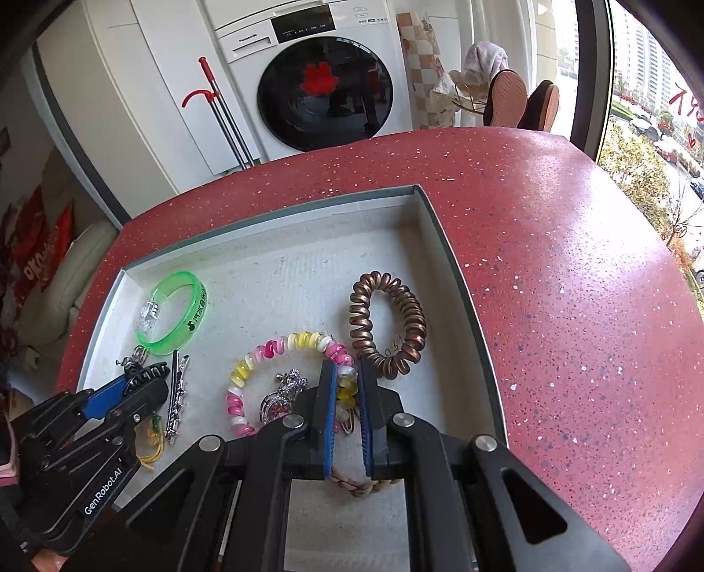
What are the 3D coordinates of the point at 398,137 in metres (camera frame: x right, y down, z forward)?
(0.068, -0.206, 0.291)

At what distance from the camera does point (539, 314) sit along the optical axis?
0.136m

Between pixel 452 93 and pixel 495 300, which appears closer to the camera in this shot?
pixel 495 300

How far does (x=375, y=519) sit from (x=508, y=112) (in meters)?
0.784

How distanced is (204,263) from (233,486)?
0.648 feet

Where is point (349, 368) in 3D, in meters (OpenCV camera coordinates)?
(0.002, 0.032, 0.125)

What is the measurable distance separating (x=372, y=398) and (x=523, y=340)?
0.104 metres

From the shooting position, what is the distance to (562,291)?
13.8 cm

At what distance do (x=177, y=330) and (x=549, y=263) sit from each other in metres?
0.271

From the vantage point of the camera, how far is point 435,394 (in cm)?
12.3

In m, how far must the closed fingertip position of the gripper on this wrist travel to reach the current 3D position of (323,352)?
0.024

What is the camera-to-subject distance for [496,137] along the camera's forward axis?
259 millimetres

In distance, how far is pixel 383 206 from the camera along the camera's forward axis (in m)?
0.181

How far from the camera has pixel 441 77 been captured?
567mm

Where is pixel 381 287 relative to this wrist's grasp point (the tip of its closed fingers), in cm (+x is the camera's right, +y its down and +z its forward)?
(2.0, -4.4, 2.2)

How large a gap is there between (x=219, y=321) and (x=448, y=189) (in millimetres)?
219

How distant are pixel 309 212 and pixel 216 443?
160mm

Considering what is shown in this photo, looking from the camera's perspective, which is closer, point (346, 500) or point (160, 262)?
point (346, 500)

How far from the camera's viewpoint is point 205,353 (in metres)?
0.167

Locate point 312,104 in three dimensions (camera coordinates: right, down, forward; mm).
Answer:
(-117, -719, 799)

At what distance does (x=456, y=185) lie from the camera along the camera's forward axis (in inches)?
8.54

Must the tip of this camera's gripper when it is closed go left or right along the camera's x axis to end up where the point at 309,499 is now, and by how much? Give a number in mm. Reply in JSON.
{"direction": "left", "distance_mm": 18}

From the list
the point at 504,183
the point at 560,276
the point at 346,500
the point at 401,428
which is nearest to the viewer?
the point at 401,428

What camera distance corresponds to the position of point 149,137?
1.899ft

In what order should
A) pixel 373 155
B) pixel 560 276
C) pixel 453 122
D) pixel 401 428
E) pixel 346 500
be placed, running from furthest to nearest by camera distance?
pixel 453 122, pixel 373 155, pixel 560 276, pixel 346 500, pixel 401 428

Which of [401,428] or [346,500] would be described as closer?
[401,428]

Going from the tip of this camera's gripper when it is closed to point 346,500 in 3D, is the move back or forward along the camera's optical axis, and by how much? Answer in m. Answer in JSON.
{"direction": "back", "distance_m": 0.026}
